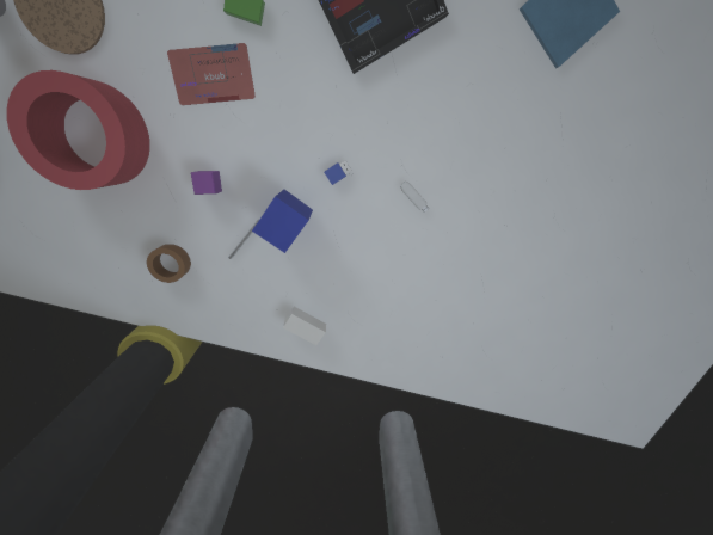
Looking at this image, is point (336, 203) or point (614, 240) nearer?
point (336, 203)

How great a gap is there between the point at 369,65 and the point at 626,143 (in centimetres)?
32.7

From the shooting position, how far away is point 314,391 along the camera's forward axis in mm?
1664

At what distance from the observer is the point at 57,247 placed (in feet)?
1.368

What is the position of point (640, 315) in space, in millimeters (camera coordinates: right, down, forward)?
(422, 71, 496)

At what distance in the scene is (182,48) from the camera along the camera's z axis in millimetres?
348

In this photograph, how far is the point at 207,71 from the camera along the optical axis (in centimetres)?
35.6

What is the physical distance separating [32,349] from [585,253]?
2139mm

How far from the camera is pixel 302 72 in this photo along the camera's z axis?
0.362 m

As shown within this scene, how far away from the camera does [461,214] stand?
1.404 feet

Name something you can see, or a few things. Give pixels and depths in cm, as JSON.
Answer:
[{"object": "plug", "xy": [337, 172], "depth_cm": 39.2}, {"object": "block", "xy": [283, 220], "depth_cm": 35.7}, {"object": "cube", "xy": [206, 182], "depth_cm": 37.4}, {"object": "card", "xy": [211, 74], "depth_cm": 35.7}, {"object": "tray", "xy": [377, 14], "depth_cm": 34.4}]

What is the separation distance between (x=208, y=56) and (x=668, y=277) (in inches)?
26.05

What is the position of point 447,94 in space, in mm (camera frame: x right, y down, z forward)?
(104, -199, 378)

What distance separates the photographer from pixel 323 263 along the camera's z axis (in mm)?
442

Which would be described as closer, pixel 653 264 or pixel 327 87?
pixel 327 87

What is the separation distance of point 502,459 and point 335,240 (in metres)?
2.036

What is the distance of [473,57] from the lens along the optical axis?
0.366 metres
